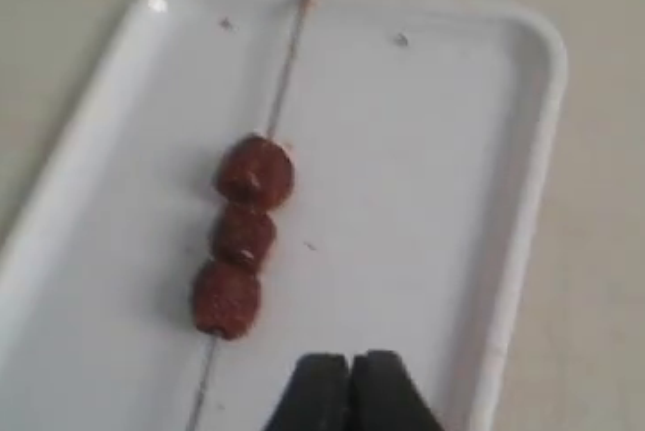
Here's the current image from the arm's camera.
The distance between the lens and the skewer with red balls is 327 mm.
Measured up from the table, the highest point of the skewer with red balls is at 22 mm.
